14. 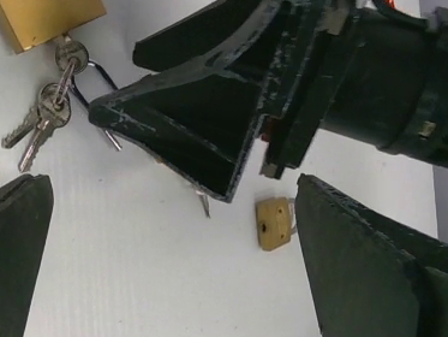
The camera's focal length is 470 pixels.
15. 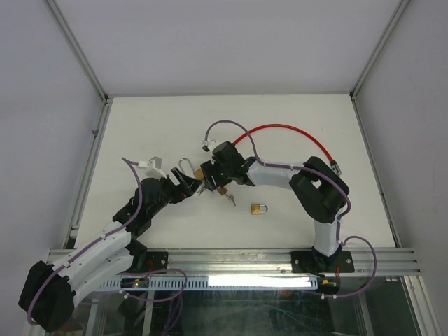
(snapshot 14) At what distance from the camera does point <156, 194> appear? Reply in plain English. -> The image puts point <156, 194> at a depth of 28.7 cm.
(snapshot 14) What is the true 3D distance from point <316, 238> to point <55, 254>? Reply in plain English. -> The Euclidean distance from point <316, 238> to point <55, 254> measures 14.8 cm.
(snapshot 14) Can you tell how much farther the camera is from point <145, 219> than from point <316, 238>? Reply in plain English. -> Point <145, 219> is more remote from the camera than point <316, 238> by 14.7 cm.
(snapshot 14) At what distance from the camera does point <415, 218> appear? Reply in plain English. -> The depth at point <415, 218> is 67.0 cm.
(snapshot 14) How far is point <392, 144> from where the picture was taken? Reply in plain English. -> Measured from the camera, point <392, 144> is 20.4 cm away.
